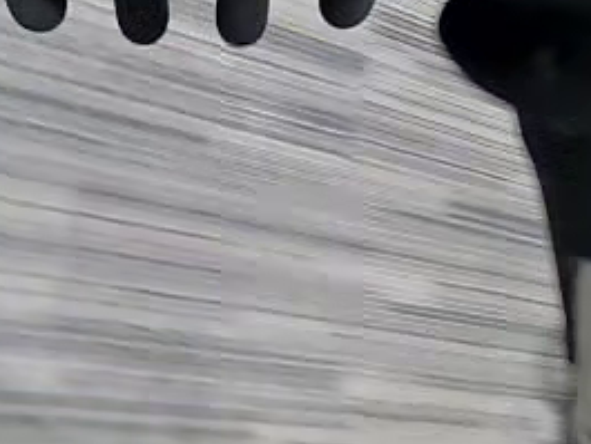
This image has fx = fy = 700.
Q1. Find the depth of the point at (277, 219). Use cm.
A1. Roughly 72.2 cm

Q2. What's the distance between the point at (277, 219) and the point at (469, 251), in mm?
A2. Roughly 257 mm

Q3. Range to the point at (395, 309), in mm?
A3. Roughly 805 mm

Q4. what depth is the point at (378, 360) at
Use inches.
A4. Roughly 31.6 in

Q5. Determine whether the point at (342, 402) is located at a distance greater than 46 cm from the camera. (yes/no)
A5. Yes

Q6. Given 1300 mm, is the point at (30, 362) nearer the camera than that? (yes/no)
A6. Yes

